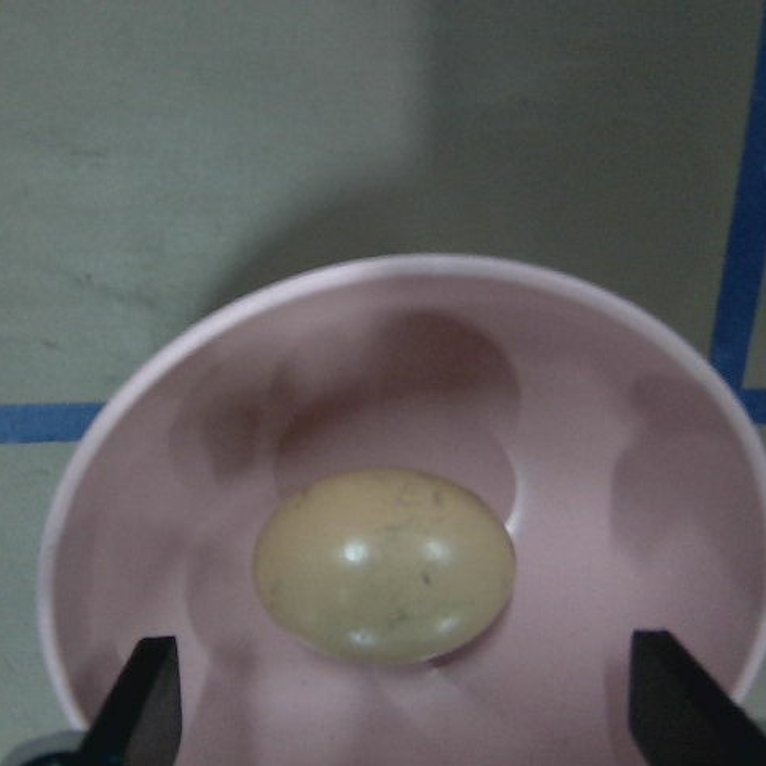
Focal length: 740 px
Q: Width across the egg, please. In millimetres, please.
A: 53mm.
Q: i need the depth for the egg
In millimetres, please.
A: 138mm.
